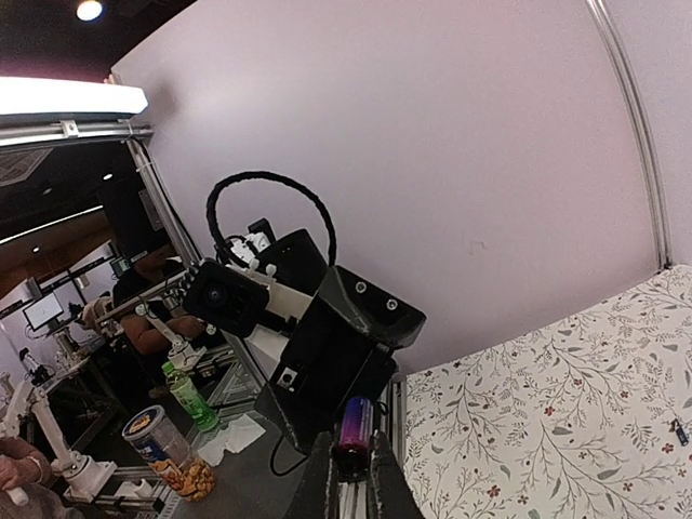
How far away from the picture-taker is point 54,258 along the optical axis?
157.13 inches

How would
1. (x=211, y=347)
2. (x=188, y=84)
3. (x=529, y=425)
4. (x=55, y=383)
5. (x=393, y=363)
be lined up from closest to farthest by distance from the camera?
1. (x=393, y=363)
2. (x=529, y=425)
3. (x=188, y=84)
4. (x=211, y=347)
5. (x=55, y=383)

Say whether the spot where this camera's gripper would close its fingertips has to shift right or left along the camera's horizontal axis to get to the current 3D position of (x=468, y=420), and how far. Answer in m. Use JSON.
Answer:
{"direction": "right", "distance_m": 0.205}

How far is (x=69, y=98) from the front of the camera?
43.2cm

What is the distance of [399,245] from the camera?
2.419 feet

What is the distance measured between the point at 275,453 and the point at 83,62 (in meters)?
3.193

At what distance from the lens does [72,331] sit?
2820 millimetres

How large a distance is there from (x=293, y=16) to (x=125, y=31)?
276.5 cm

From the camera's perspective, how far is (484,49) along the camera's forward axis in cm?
60.0

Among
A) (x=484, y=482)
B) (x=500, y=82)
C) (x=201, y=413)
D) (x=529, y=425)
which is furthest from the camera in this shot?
(x=201, y=413)

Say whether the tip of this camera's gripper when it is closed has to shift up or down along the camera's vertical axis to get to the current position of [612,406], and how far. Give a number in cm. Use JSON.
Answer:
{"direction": "down", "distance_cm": 17.2}

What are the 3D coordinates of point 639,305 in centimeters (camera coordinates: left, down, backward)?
(-58.6, 9.7, -57.5)

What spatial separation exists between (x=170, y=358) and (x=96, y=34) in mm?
2605

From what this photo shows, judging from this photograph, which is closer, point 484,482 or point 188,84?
point 484,482

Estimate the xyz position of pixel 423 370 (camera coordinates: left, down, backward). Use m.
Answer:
(-0.176, 0.263, -0.819)

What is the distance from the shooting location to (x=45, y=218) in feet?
13.109

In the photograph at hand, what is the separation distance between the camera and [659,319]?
0.511m

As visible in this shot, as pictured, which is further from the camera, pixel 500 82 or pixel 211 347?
pixel 211 347

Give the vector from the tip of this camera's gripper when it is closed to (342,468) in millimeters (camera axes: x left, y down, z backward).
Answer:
(3, 3, 8)

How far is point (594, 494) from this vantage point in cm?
32.1

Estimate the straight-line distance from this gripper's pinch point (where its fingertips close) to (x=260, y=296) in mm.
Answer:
140

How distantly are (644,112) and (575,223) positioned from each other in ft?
0.965

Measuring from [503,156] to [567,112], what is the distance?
173mm

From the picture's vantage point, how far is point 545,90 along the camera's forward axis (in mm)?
608

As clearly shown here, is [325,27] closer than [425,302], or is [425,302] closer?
[325,27]

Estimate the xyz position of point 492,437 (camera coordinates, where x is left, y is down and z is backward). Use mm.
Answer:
(-228, 283, -502)

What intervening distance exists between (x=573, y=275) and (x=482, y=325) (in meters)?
0.238
